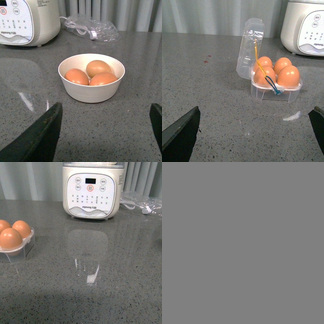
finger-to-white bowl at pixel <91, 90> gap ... 12.7 cm.
